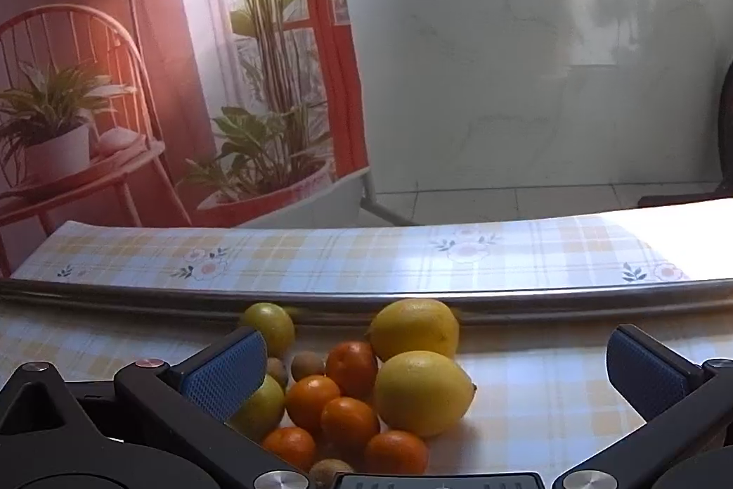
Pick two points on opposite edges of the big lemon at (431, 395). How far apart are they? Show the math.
True span: about 6.1 cm
Edges: (376, 380), (469, 406)
Apparent span = sqrt((469 - 376)^2 + (406 - 380)^2) = 97 px
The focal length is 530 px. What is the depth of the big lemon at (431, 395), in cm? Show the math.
Distance from the camera = focal length * true span / apparent span = 530 * 6.1 / 97 = 33.3 cm
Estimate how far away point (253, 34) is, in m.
1.03
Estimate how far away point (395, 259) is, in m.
0.51
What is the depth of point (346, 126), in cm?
126.9
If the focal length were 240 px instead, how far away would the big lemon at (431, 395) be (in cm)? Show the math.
Distance from the camera = focal length * true span / apparent span = 240 * 6.1 / 97 = 15.1 cm
